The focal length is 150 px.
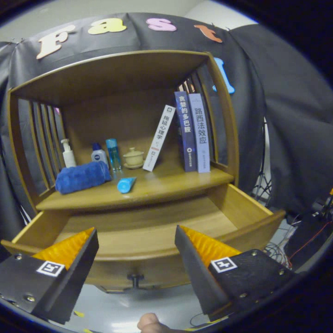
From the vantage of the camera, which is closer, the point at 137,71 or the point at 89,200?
the point at 89,200

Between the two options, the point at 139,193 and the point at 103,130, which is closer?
the point at 139,193

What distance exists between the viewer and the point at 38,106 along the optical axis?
0.339m

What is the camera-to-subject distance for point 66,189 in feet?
1.148

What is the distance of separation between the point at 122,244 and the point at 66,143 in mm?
460

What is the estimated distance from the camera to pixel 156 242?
0.313 m

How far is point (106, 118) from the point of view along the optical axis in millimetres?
583

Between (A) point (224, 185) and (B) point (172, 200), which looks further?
(B) point (172, 200)

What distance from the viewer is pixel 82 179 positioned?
0.378 metres

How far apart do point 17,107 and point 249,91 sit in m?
1.173

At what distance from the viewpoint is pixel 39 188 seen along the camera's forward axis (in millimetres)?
539

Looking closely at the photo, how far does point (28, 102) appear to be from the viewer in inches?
11.16

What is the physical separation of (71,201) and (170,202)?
308 mm

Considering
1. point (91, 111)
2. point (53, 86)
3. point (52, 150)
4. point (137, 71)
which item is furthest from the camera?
point (91, 111)

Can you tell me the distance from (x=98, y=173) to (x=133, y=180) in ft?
0.355

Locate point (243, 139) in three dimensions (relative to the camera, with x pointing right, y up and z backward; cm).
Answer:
(48.8, 19.4, -85.5)

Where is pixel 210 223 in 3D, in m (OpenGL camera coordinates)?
(0.121, -0.167, -0.362)

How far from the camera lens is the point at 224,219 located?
36.7 cm

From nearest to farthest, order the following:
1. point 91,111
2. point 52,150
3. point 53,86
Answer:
point 53,86
point 52,150
point 91,111

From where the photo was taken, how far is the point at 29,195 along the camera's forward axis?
0.842 ft

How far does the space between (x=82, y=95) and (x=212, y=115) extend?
47.5 cm

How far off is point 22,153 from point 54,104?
32.3 centimetres

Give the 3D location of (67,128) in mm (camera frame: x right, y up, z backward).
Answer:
(-428, 204, -547)
